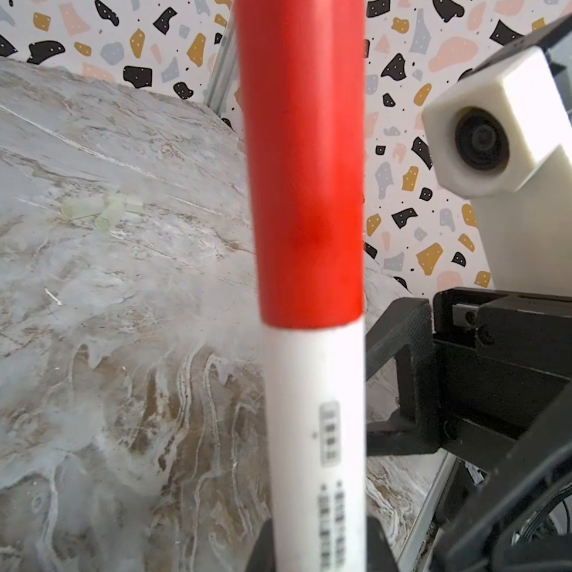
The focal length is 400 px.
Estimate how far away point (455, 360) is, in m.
0.175
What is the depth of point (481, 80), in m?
0.113
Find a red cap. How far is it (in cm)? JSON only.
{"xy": [298, 14], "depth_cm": 4.4}
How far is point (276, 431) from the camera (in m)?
0.061
